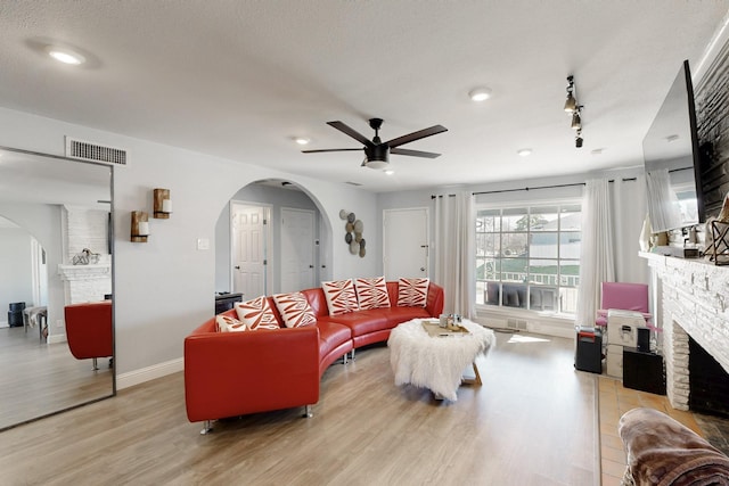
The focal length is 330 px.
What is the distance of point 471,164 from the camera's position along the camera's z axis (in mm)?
4164

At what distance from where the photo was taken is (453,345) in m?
2.89

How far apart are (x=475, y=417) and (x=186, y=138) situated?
3.59 m

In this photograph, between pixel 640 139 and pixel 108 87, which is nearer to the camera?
pixel 108 87

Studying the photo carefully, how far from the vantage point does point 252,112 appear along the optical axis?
2.53 meters

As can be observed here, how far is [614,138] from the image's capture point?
3.15 meters

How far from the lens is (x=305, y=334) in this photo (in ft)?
8.01

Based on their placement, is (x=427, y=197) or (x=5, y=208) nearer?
(x=5, y=208)

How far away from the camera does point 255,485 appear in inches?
73.2

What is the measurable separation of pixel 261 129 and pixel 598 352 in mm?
4052

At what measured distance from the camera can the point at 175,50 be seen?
1710mm

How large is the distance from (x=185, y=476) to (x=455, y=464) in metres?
1.63

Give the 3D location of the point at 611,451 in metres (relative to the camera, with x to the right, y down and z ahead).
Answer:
(1.60, 1.35, 2.13)

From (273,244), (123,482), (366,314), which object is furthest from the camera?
(273,244)

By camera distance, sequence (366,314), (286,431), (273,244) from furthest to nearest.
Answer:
(273,244)
(366,314)
(286,431)

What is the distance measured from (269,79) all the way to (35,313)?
2.82m

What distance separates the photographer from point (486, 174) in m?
4.79

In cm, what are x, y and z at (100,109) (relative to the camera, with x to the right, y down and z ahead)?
(-201, -102, 250)

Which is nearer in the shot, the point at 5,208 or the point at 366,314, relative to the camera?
the point at 5,208

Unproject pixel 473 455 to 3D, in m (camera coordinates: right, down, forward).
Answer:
(0.71, 1.38, 2.12)

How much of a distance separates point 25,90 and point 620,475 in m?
4.42

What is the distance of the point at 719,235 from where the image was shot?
1295 mm

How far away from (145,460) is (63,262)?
184 cm
